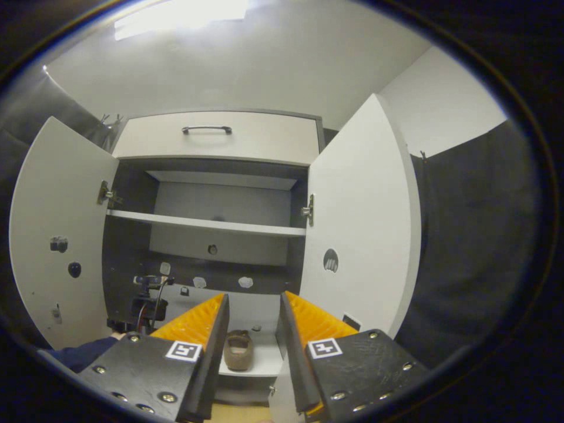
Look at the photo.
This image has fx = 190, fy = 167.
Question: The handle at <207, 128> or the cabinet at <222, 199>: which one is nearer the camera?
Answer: The handle, by the look of it.

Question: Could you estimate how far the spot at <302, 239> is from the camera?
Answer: It's 433 mm away.

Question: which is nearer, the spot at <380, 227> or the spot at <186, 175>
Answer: The spot at <380, 227> is closest.

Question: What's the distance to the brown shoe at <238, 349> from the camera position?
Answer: Its depth is about 465 mm.

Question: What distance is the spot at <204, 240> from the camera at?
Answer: Roughly 604 mm.

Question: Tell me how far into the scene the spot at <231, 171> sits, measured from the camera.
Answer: Its depth is about 439 mm.

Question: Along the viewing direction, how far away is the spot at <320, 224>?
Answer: The camera is 310 mm from the spot at <320, 224>.

